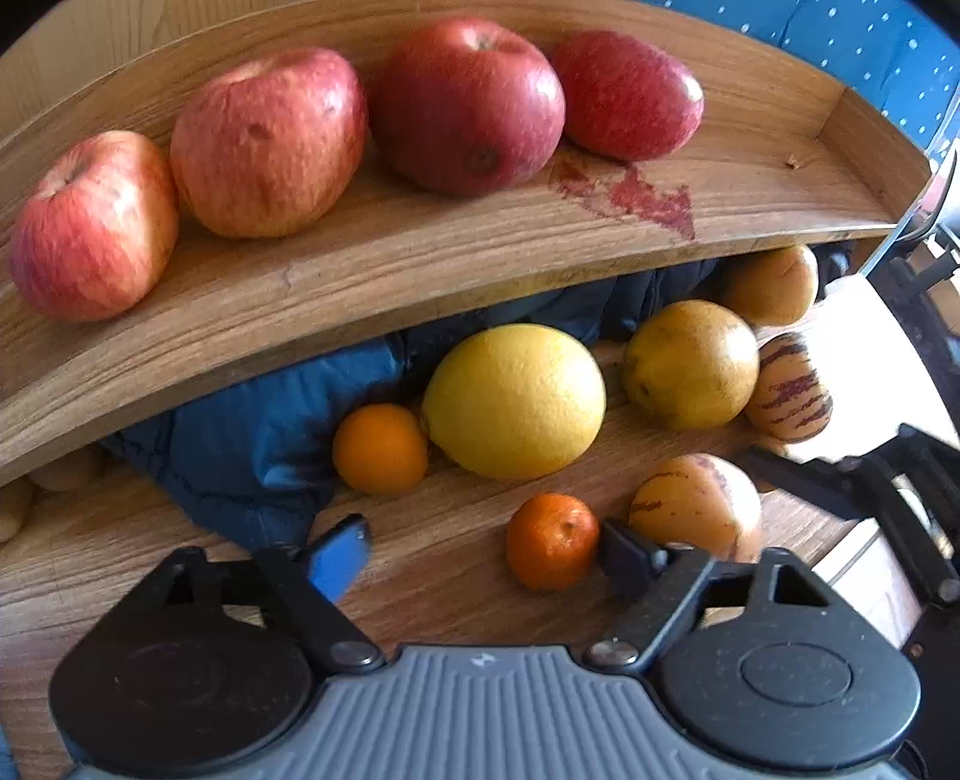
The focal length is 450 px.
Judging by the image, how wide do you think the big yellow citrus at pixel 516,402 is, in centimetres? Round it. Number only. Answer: 6
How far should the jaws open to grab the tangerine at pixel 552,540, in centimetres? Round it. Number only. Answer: 3
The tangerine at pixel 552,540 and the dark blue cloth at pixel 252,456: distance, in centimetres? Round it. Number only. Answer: 10
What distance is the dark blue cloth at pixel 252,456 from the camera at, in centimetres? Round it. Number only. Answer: 13
